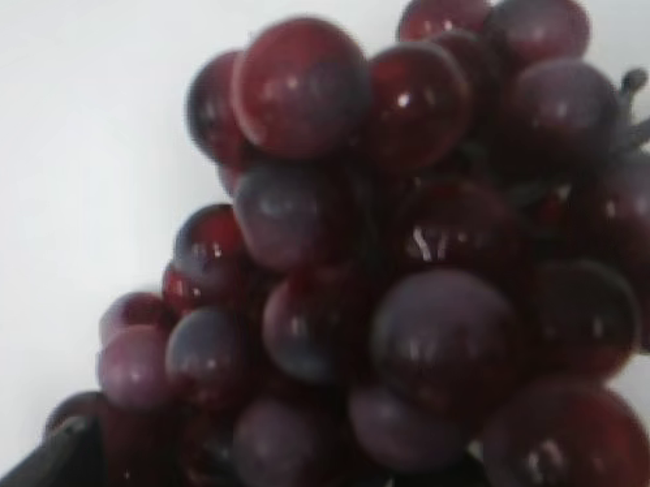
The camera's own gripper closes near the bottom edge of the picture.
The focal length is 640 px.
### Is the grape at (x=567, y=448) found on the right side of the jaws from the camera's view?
yep

